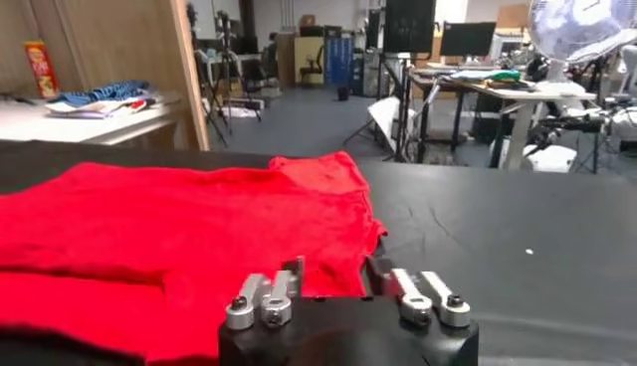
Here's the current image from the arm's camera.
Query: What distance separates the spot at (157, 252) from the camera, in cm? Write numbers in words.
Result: thirty-four centimetres
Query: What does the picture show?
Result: A robot gripper is in front of a red piece of fabric on a black table, with a cluttered workspace of desks, monitors and a fan behind it.
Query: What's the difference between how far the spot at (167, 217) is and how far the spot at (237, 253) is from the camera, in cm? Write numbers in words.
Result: six centimetres
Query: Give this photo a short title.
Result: Gripper over red cloth
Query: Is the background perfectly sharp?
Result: No, it's somewhat blurry
